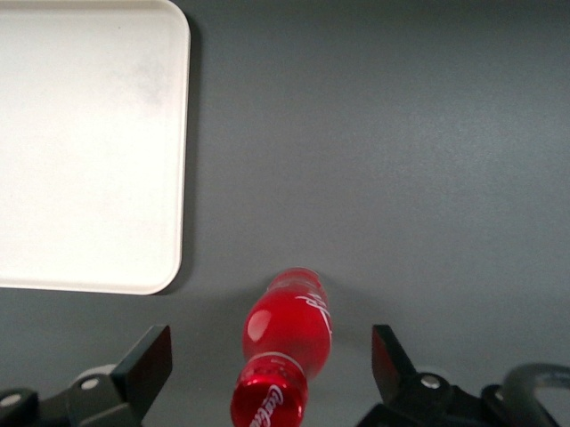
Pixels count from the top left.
Operator: What's the camera's distance to point (326, 169)?
[A] 0.158 m
[B] 0.303 m
Robot: B
Operator: From where this photo was taken, how far away is the tray at (88, 143)?
[A] 0.317 m
[B] 0.148 m
Robot: A
Operator: Depth to point (311, 285), please.
[A] 0.497 m
[B] 0.248 m
[C] 0.062 m
[D] 0.124 m
Robot: B
Operator: which of point (109, 371) and point (210, 178) does the camera see from farther away
[A] point (210, 178)
[B] point (109, 371)
Robot: A
Operator: Where along the depth axis is point (4, 261), counting from the camera?
[A] 0.174 m
[B] 0.585 m
[C] 0.319 m
Robot: C
Operator: Work out how far point (271, 46) is from the camera's viewpoint.
[A] 0.473 m
[B] 0.309 m
Robot: B
Operator: In this picture, how far from the camera is point (185, 13)?
[A] 0.933 m
[B] 0.542 m
[C] 0.315 m
[D] 1.606 m
Robot: C
